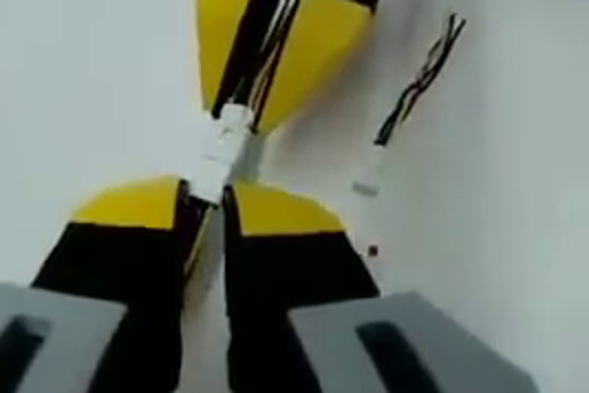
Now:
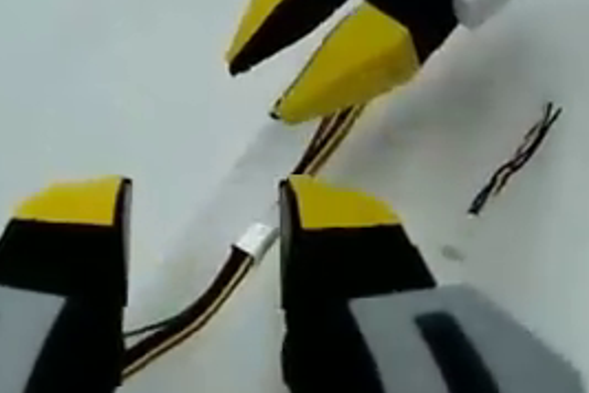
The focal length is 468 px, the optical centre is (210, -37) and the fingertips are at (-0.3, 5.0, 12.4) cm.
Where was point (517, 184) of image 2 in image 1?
[426, 106]
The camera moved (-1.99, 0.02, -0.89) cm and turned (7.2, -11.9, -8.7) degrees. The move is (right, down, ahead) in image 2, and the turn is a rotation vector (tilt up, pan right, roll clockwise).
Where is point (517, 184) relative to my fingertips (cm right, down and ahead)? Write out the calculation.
Match in image 1: (426, 106)
Lens distortion: too large to triangulate
Depth ≈ 14.8 cm
Right of the camera ≈ 12.8 cm
Down from the camera ≈ 9.2 cm
From the fingertips = (right, down, depth) - fingertips = (12.8, 9.2, 14.8) - (-0.3, 5.0, 12.4) = (13.1, 4.2, 2.4) cm
If I closed now, would that point be between the fingertips? no
